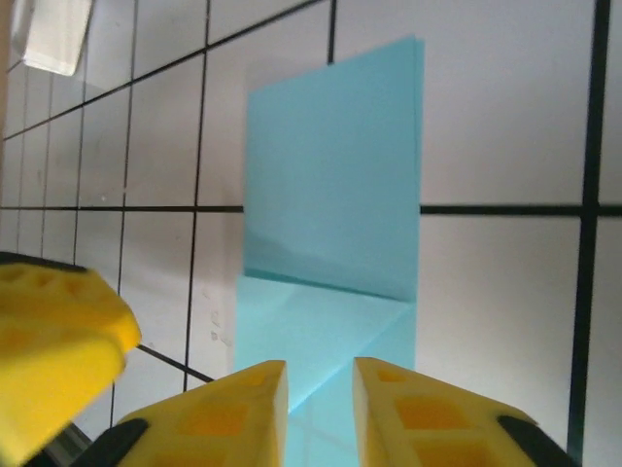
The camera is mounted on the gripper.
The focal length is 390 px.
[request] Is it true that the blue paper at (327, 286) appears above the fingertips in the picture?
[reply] Yes.
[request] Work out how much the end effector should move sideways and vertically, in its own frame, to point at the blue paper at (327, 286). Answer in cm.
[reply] The alignment correction needed for the blue paper at (327, 286) in gripper coordinates is 0.5 cm right and 2.3 cm down.
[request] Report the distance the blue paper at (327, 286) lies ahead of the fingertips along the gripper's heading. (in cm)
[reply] Estimated 7.6 cm.
